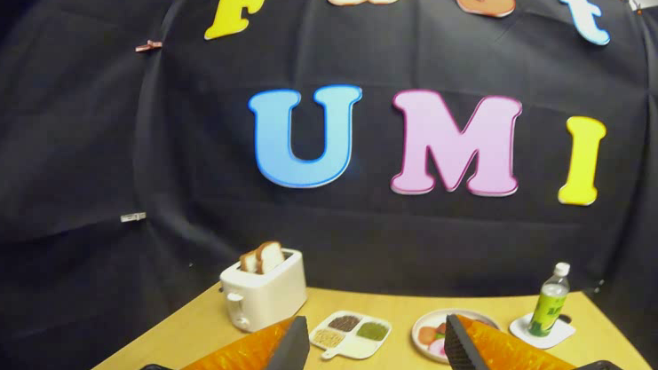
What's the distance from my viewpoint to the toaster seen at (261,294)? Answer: It's 55.1cm away.
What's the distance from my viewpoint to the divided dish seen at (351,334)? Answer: It's 55.4cm away.
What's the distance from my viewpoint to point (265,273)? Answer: It's 59.7cm away.
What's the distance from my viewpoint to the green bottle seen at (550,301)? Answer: It's 39.1cm away.
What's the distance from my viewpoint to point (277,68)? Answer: It's 77.7cm away.
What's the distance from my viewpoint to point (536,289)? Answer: It's 67.1cm away.
